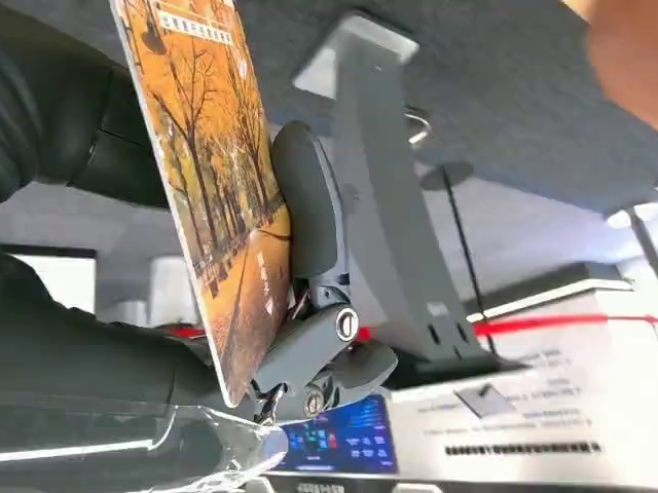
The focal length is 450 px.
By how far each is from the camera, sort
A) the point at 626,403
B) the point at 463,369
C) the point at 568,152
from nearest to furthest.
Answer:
1. the point at 463,369
2. the point at 568,152
3. the point at 626,403

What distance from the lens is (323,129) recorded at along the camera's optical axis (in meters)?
1.84

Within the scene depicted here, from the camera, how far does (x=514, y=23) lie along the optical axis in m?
1.46

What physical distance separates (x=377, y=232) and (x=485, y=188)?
167.6 cm

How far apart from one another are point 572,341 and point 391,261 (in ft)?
13.36

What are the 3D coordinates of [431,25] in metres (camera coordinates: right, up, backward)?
(0.316, 0.691, -1.404)

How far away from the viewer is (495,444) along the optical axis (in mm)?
4843

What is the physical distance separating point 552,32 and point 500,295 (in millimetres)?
3874

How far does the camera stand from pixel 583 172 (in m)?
2.62

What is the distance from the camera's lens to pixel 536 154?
231.5cm

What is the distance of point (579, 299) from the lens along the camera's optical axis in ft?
14.96

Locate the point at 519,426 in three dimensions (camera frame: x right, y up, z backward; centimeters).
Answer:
(196.1, -186.6, -466.8)

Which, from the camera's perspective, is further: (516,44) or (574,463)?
(574,463)

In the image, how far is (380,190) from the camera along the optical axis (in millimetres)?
1202

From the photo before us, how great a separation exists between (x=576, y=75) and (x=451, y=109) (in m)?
0.47

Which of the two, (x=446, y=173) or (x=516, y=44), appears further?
(x=446, y=173)

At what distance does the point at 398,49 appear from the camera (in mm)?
1444
